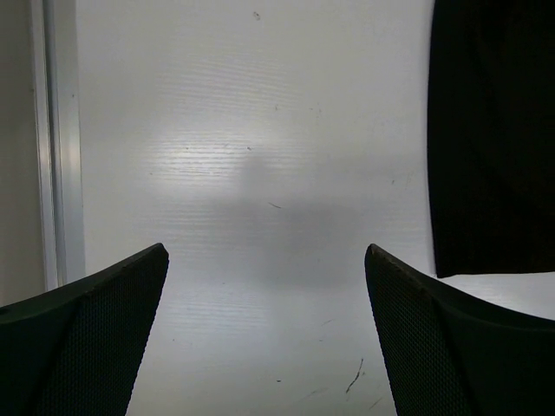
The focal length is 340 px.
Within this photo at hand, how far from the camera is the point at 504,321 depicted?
0.218ft

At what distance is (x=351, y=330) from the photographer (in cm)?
34.0

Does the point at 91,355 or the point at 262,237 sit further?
the point at 262,237

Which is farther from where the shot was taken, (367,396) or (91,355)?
(367,396)

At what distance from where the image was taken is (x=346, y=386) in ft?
1.140

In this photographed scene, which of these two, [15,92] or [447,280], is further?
[447,280]

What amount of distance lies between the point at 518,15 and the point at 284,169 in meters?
0.260

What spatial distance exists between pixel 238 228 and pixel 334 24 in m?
0.204

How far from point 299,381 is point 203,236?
6.97 inches

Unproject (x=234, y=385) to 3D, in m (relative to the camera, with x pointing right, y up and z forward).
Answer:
(-0.043, -0.174, 0.338)

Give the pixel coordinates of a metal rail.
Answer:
(61, 130)

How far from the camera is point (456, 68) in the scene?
31.4cm

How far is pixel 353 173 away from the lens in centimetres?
32.2

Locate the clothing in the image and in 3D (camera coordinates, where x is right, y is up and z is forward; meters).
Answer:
(494, 130), at (0.209, 0.078, 0.324)

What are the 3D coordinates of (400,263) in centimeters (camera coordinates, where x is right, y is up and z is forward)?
(4.2, -1.8, 11.8)

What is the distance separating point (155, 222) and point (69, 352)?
0.797 feet

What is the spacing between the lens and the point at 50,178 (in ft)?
1.013

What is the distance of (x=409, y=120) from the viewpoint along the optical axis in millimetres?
320

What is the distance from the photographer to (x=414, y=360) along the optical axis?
93 mm
